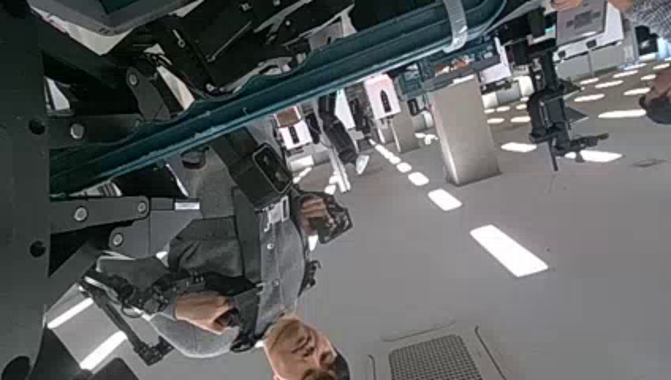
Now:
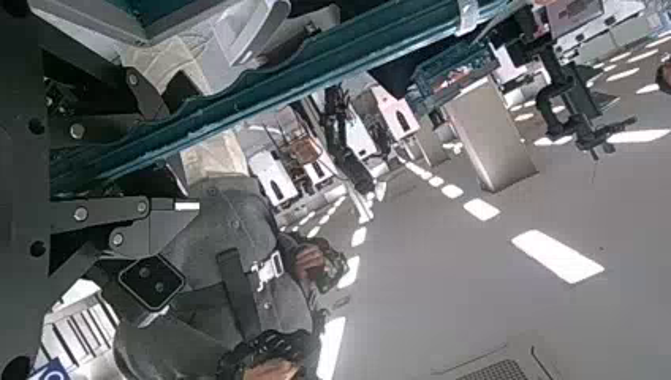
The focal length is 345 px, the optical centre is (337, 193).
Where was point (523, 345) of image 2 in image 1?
[468, 325]
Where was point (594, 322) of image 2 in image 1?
[532, 310]
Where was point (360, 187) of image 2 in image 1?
[343, 157]
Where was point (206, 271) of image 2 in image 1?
[220, 201]
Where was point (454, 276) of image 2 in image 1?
[412, 257]
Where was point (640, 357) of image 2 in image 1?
[565, 342]
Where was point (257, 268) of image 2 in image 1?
[267, 208]
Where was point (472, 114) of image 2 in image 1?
[452, 108]
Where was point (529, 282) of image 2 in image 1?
[480, 271]
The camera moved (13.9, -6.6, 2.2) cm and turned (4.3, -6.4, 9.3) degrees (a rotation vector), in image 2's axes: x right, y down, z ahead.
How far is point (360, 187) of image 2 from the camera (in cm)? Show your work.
Match in image 1: (343, 157)
Lens distortion: small
Without the rotation = (343, 157) rotated by (-4.3, 6.4, -9.3) degrees = (378, 179)
Parallax in x = 378 − 360 = 18 px
Pixels from centre = 378 − 337 = 41 px
Depth = (focal length × move right − pixels from centre × move ahead) ÷ parallax = (345 × 13.9 − 41 × 2.2) ÷ 18 = (4795.5 − 90.2) ÷ 18 = 4705.3 ÷ 18 = 261.4 cm
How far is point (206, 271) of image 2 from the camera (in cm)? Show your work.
Match in image 1: (220, 201)
Lens distortion: small
Without the rotation = (220, 201) rotated by (-4.3, 6.4, -9.3) degrees = (266, 242)
Parallax in x = 266 − 206 = 60 px
Pixels from centre = 266 − 337 = -71 px
Depth = (focal length × move right − pixels from centre × move ahead) ÷ parallax = (345 × 13.9 − (-71) × 2.2) ÷ 60 = (4795.5 − (-156.2)) ÷ 60 = 4951.7 ÷ 60 = 82.5 cm
